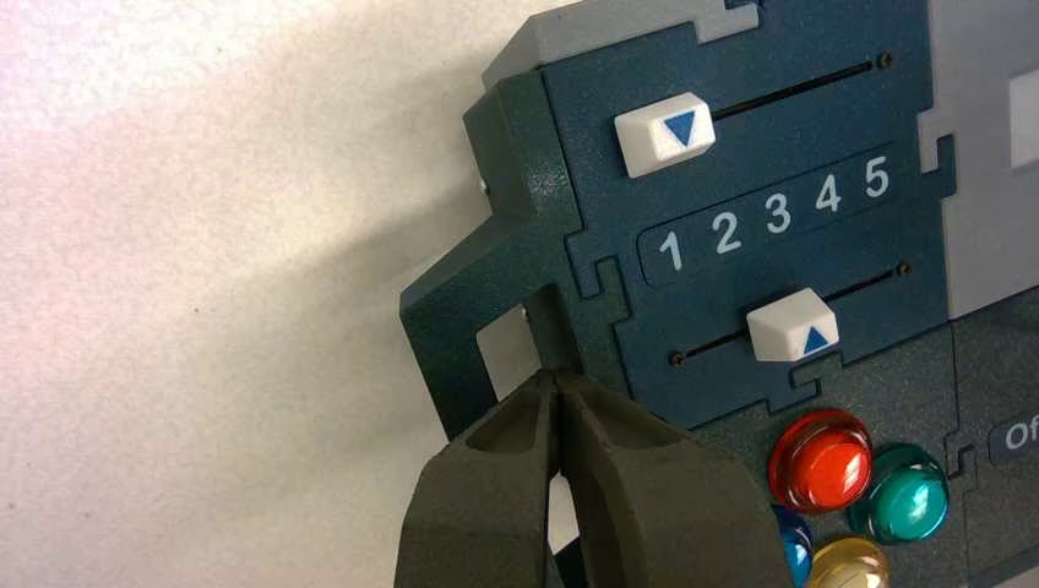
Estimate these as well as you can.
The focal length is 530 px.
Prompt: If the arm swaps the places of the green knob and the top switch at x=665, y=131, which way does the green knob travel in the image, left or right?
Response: Left.

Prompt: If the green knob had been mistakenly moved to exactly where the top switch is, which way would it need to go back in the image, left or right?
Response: Right.

